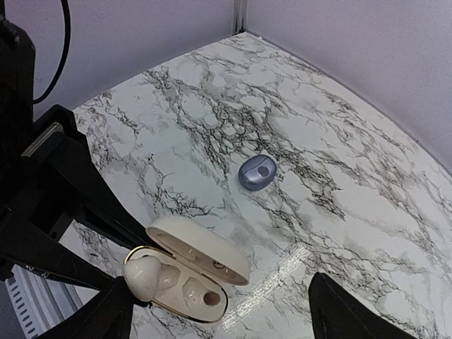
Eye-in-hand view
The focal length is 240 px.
Taken left-right from the claw, the cream charging case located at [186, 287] is located 1.7 centimeters left.
The remaining forward travel before the fingers are even with the cream charging case is 0.6 centimeters.
